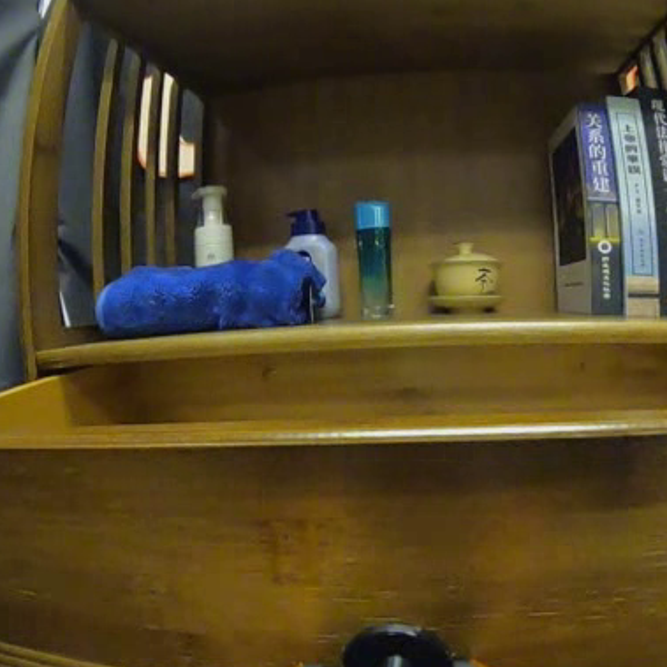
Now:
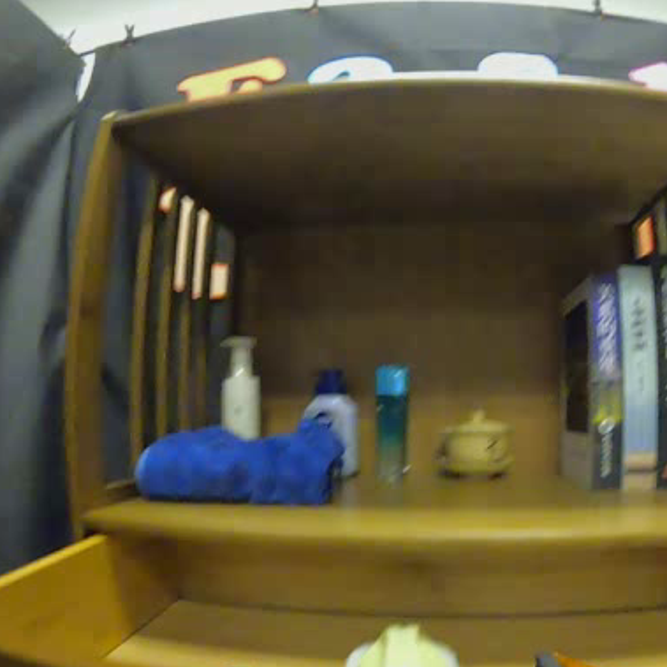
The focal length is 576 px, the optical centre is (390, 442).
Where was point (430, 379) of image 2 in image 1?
[413, 219]
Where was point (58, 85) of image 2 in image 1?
[20, 6]
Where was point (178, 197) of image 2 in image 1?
[140, 61]
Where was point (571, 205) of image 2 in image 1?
[552, 53]
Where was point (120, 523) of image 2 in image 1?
[76, 357]
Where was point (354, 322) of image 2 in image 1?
[331, 172]
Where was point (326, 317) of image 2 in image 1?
[301, 169]
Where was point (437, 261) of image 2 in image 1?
[414, 108]
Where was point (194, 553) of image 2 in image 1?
[158, 392]
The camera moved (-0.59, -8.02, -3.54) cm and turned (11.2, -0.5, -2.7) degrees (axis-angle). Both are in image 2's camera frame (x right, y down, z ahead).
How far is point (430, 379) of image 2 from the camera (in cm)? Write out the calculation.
Same point in image 1: (413, 219)
Lens distortion: too large to triangulate
Estimated depth ≈ 75.3 cm
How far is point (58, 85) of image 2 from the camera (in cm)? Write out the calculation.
Same point in image 1: (20, 6)
Lens distortion: too large to triangulate
Estimated depth ≈ 108.7 cm
